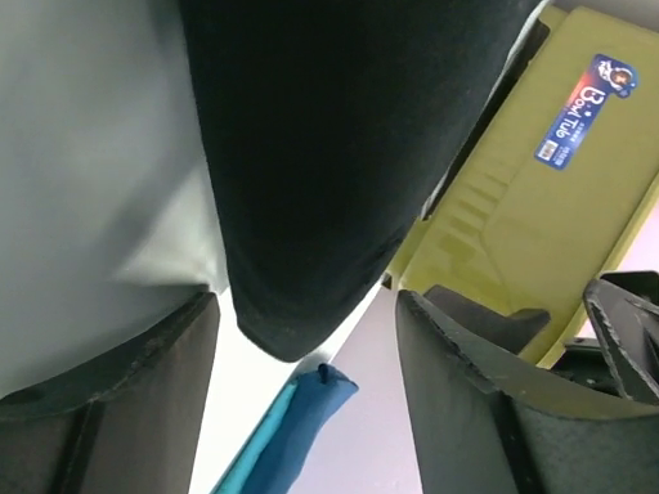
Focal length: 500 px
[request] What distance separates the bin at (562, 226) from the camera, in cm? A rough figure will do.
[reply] ~44 centimetres
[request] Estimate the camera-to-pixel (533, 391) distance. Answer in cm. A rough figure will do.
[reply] ~8 centimetres
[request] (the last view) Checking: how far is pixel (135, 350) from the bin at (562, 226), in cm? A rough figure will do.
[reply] ~42 centimetres
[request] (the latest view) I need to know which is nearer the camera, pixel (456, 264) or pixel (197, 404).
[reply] pixel (197, 404)
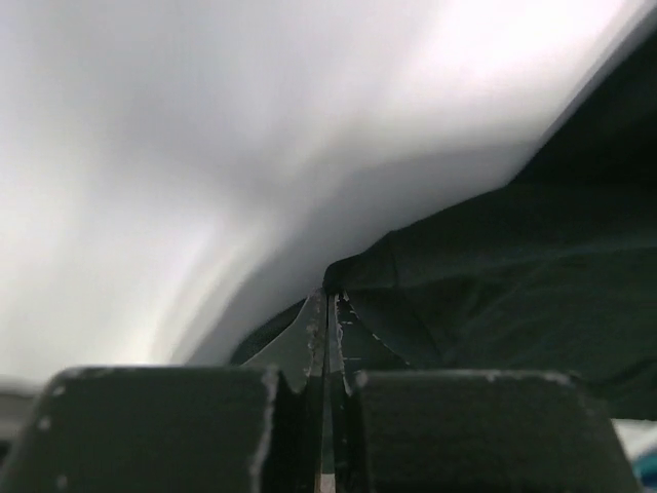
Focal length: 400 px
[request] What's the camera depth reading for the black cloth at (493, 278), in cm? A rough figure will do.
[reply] ~21 centimetres
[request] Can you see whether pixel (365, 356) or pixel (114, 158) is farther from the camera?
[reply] pixel (114, 158)
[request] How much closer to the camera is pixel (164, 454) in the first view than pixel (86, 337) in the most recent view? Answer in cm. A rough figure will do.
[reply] 9 centimetres
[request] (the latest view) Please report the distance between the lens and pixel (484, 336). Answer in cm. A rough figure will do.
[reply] ~24 centimetres
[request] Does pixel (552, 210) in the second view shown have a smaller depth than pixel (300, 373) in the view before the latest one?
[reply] yes
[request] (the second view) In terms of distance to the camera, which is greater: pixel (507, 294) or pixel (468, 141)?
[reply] pixel (507, 294)
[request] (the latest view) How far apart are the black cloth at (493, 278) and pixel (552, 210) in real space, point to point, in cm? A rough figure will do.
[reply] ~5 centimetres
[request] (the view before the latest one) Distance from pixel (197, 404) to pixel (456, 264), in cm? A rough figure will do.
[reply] ~37 centimetres
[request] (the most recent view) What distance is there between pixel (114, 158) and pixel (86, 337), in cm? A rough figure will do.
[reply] ~10 centimetres
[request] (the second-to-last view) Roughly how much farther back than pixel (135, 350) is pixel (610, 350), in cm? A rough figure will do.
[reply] ~12 centimetres
